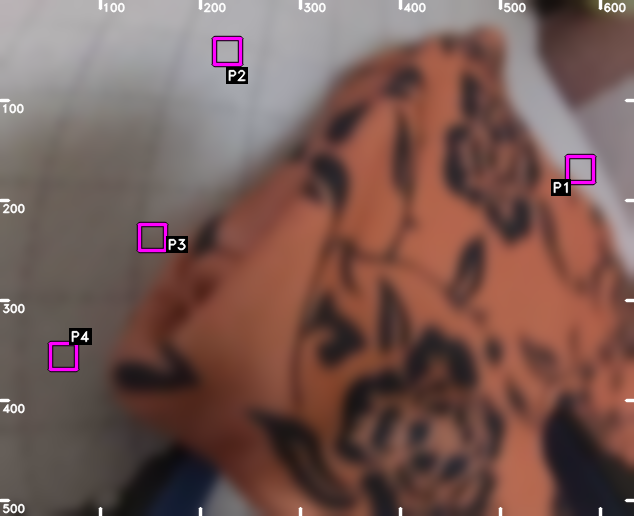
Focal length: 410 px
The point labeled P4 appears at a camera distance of 9.8 cm.
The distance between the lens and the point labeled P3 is 12.2 cm.
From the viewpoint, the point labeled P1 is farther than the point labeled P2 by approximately 16.8 cm.
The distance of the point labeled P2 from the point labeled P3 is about 8.6 cm.
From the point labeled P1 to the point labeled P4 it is 40.2 cm.
